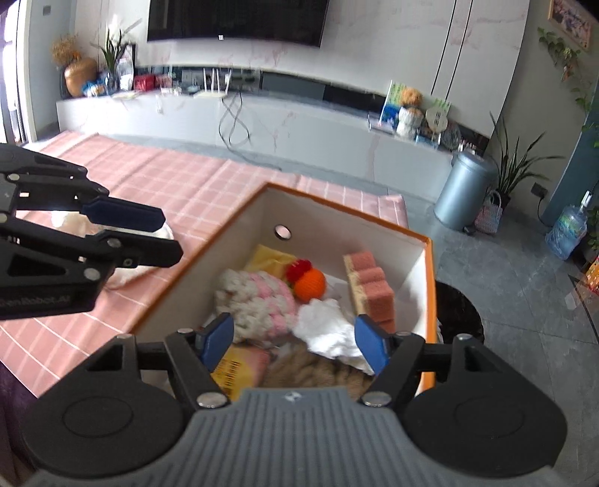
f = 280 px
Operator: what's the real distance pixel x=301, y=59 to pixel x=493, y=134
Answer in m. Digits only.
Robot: 1.31
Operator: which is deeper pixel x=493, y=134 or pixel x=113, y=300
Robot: pixel x=493, y=134
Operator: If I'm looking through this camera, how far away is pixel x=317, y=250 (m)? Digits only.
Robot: 0.37
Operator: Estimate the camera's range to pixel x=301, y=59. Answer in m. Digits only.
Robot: 1.40
